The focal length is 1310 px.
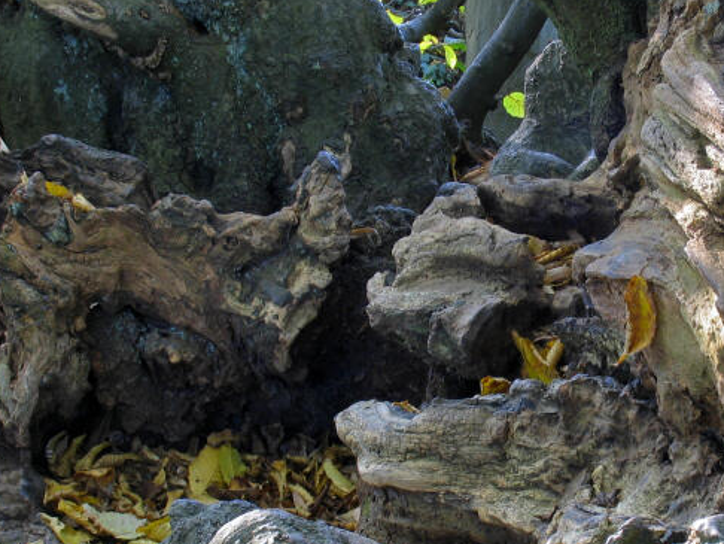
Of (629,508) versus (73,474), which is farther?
(73,474)

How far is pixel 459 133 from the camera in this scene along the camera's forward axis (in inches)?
207

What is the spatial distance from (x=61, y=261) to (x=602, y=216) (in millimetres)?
1709

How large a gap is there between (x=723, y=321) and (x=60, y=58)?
3.19 meters

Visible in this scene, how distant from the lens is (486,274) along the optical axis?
12.5ft

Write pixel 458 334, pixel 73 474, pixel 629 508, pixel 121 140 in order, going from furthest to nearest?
1. pixel 121 140
2. pixel 73 474
3. pixel 458 334
4. pixel 629 508

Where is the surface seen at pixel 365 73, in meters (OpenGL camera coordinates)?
(0.02, 0.74, -5.02)

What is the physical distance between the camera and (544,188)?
416 centimetres

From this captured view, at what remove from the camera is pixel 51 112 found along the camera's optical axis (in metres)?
5.28

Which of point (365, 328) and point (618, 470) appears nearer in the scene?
point (618, 470)

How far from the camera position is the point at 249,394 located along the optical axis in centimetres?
450

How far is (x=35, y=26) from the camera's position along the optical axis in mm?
5314

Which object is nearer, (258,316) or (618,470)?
(618,470)

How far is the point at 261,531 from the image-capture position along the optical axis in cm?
273

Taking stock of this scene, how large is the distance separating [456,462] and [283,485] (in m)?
1.13

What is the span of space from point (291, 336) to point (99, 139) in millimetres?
1569

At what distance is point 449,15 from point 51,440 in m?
3.45

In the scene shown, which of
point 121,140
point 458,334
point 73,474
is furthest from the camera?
point 121,140

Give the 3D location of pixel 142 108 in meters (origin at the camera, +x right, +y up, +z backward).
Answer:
(-0.83, 0.62, -5.22)

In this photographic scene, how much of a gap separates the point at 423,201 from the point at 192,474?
4.45 feet

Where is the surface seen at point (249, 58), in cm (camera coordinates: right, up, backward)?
(-41, 79, -508)

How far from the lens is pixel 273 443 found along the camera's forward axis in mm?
4534

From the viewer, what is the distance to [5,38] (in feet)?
17.8
